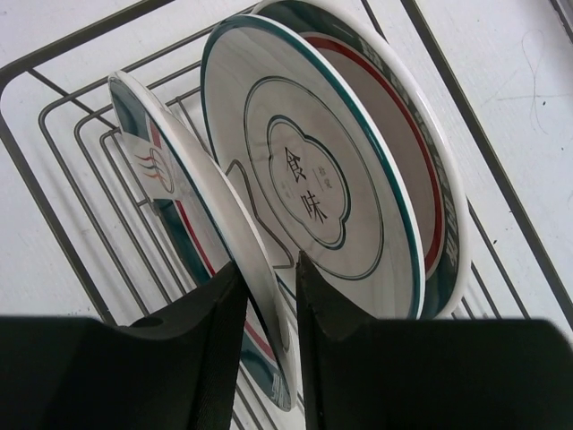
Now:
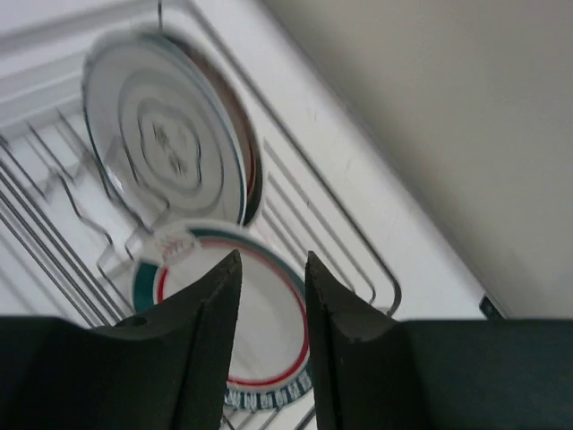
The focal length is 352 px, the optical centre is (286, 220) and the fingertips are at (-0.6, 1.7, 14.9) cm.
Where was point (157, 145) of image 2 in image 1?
[288, 173]
